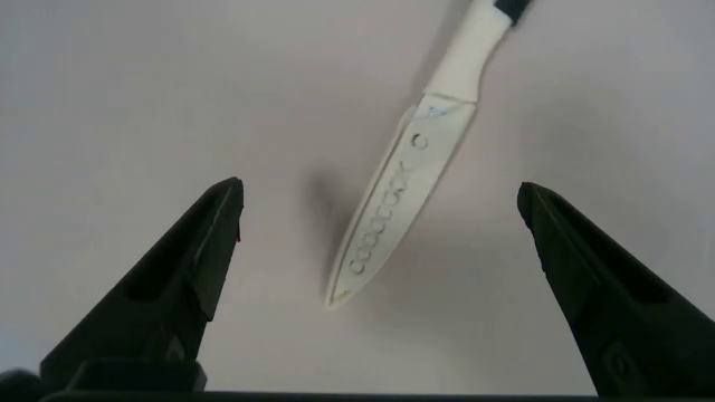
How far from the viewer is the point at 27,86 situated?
17.2 centimetres

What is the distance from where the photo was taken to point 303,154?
0.169 meters

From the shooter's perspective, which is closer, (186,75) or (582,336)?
(582,336)

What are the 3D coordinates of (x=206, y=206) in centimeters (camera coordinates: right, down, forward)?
(-4.0, 0.2, 10.0)

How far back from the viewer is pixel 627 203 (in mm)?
162

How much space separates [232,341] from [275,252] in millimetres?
50

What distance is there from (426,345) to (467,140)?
9.8 centimetres

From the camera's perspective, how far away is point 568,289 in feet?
0.301

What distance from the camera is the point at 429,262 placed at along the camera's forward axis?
0.170m

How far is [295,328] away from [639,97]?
187mm

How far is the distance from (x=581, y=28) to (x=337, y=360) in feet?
0.612

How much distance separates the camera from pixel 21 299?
0.607ft

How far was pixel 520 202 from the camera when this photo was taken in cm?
12.6

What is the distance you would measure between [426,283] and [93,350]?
13.5 cm

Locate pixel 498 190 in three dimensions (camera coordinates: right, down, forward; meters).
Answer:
(0.065, -0.004, 0.165)

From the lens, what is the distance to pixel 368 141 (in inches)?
6.55

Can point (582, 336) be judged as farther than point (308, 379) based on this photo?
No

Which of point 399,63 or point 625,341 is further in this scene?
point 399,63

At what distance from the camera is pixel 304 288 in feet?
0.576

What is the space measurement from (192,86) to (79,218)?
8.6 centimetres

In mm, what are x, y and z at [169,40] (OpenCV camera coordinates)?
(-84, -72, 167)
